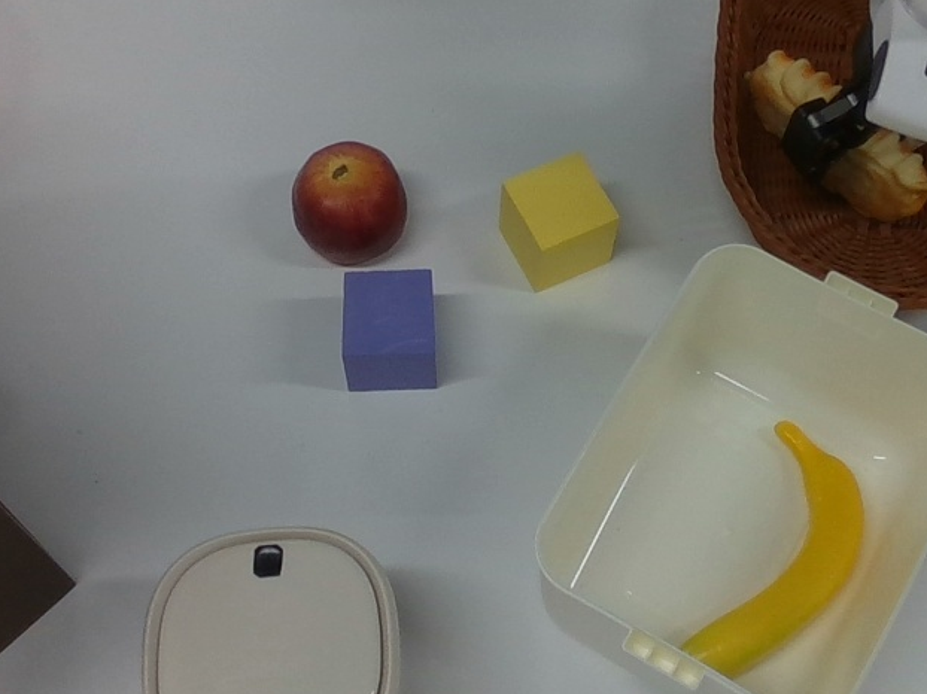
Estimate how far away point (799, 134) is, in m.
0.847
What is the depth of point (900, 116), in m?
0.723
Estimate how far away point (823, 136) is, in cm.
82.2
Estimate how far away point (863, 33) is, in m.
0.800
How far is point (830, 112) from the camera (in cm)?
82.8
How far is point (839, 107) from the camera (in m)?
0.829
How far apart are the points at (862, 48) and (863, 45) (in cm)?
0.4
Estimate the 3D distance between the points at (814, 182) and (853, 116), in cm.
9.0
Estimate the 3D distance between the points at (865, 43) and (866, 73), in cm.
1.8
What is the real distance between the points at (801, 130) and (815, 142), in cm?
2.1
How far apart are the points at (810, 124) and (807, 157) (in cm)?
2.8
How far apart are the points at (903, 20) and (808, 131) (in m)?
0.123
